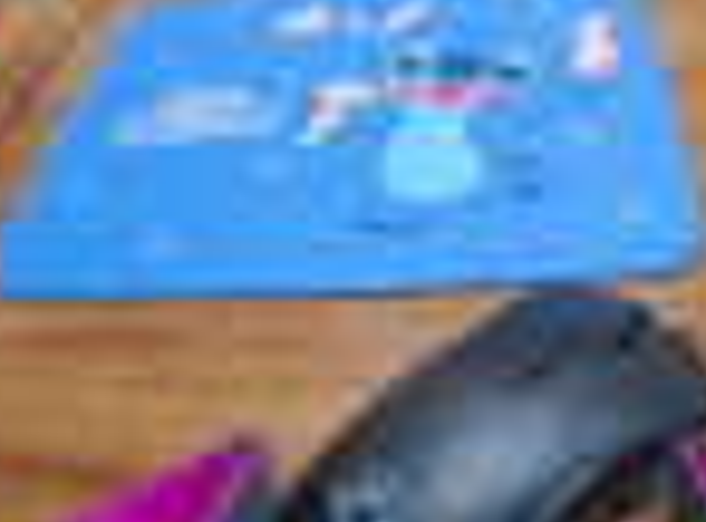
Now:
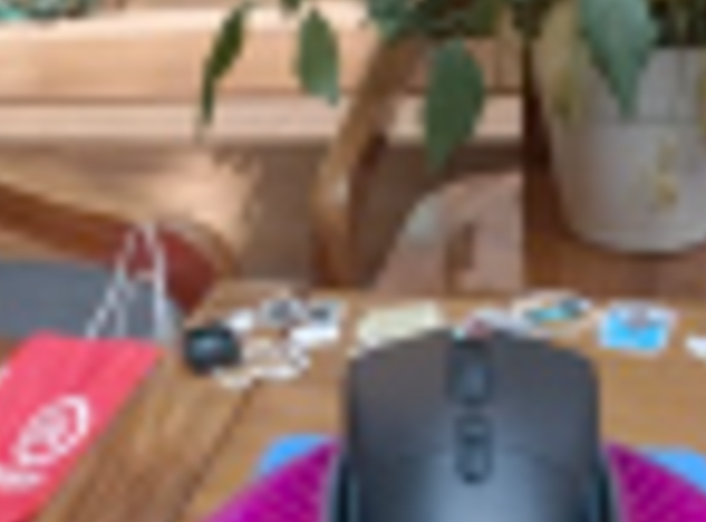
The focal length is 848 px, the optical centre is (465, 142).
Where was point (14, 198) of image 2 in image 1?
out of view
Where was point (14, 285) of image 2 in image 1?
out of view
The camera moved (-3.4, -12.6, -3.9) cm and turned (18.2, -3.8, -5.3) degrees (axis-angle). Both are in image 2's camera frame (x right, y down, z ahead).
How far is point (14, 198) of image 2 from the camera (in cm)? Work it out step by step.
Same point in image 1: out of view, so can't triangulate
Estimated depth ≈ 82.8 cm
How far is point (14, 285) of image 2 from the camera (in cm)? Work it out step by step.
Same point in image 1: out of view, so can't triangulate
Estimated depth ≈ 180.7 cm
